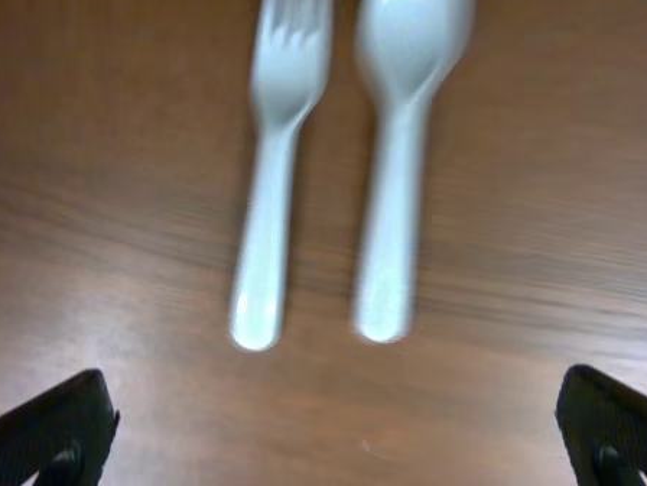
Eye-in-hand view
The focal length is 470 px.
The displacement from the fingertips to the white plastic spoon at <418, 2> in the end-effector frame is 1.1 inches right, 2.8 inches up and 4.3 inches forward.
